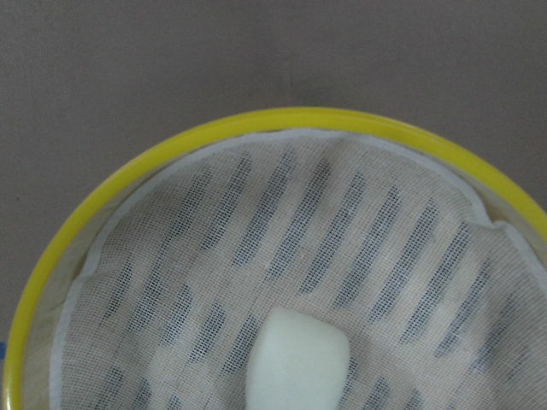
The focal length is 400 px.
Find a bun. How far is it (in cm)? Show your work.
Pixel: (297, 368)
Opposite edges: (249, 358), (349, 358)
Size in pixels = 349 - 249 = 100 px
Real size ≈ 3.9 cm
Depth = focal length * real size / size in pixels = 400 * 3.9 / 100 = 15.6 cm
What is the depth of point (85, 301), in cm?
16.2
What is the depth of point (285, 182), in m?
0.160
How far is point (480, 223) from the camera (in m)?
0.150
